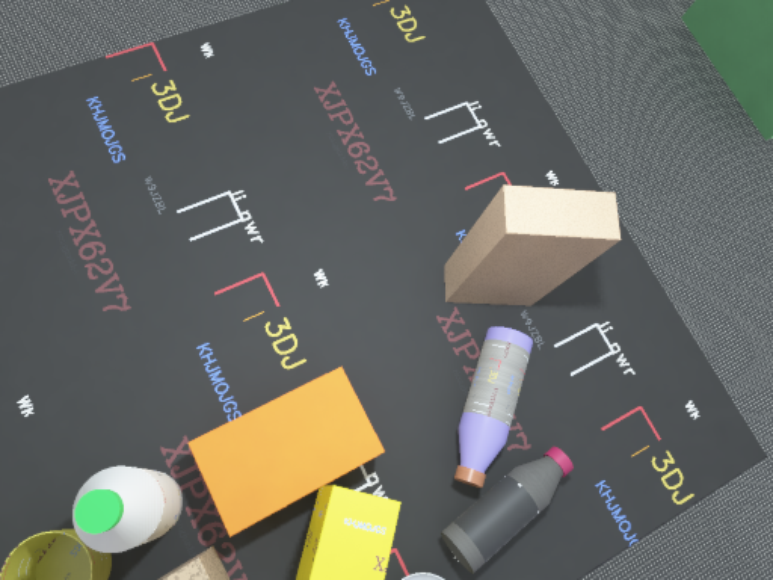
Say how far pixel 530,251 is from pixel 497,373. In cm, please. 15.2
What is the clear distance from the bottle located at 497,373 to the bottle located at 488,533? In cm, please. 0.7
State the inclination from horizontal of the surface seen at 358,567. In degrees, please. 0
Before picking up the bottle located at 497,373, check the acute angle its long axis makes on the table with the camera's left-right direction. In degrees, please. 71
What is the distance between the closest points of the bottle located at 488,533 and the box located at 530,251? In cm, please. 16.3
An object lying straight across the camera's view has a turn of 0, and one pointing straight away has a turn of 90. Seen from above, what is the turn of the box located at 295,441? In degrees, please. 28
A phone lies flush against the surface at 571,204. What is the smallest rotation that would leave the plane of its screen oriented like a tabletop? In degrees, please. 0
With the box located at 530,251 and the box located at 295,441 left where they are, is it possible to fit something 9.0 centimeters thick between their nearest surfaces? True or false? True.
